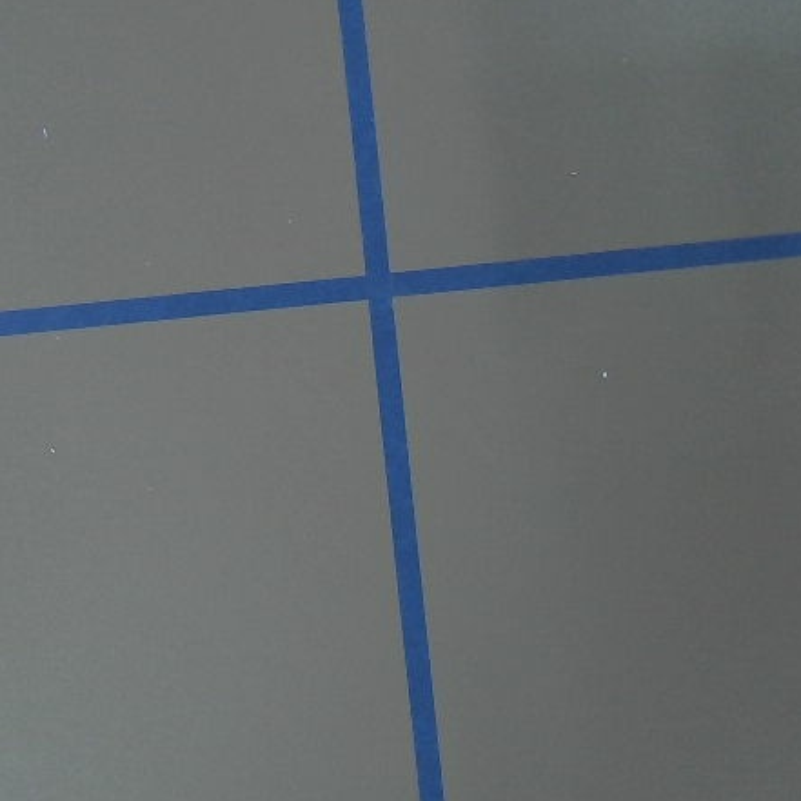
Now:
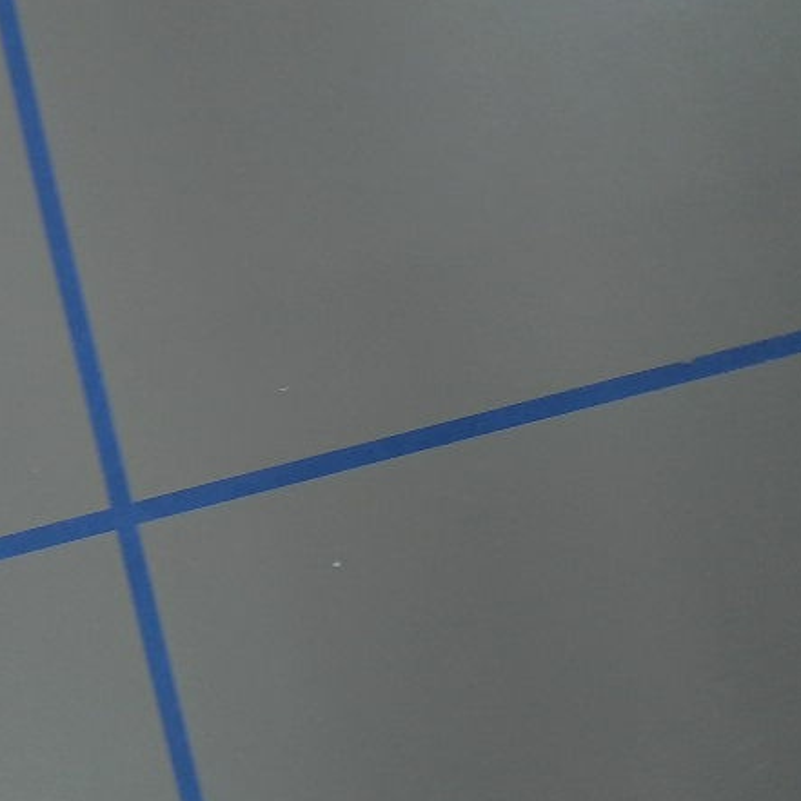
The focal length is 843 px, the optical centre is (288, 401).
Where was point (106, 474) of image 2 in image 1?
[367, 237]
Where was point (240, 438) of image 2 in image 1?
[519, 220]
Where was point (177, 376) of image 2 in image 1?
[460, 141]
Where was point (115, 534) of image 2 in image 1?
[367, 304]
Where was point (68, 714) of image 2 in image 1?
[286, 492]
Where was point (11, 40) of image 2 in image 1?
out of view
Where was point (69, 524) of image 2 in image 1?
[319, 285]
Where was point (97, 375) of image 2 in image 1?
[373, 126]
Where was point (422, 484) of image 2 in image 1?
[708, 301]
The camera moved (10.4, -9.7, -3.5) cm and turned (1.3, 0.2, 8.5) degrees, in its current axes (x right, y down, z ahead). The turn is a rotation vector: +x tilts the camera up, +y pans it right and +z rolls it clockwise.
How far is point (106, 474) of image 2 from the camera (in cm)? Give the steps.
Same point in image 1: (367, 237)
Lens distortion: small
With the camera's turn undone = (367, 237) rotated by (-1.3, -0.2, -8.5) degrees = (340, 247)
Disparity in x = 340 - 106 = 234 px
Pixels from centre = 340 - 288 = 52 px
Depth = (focal length * move right - pixels from centre * move ahead) / disparity = (843 * 10.4 - 52 * (-3.5)) / 234 = (8767.2 - (-182)) / 234 = 8949.2 / 234 = 38.2 cm
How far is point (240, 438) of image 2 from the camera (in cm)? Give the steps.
Same point in image 1: (519, 220)
Lens distortion: small
With the camera's turn undone = (519, 220) rotated by (-1.3, -0.2, -8.5) degrees = (487, 208)
Disparity in x = 487 - 240 = 247 px
Pixels from centre = 487 - 288 = 199 px
Depth = (focal length * move right - pixels from centre * move ahead) / disparity = (843 * 10.4 - 199 * (-3.5)) / 247 = (8767.2 - (-696.5)) / 247 = 9463.7 / 247 = 38.3 cm
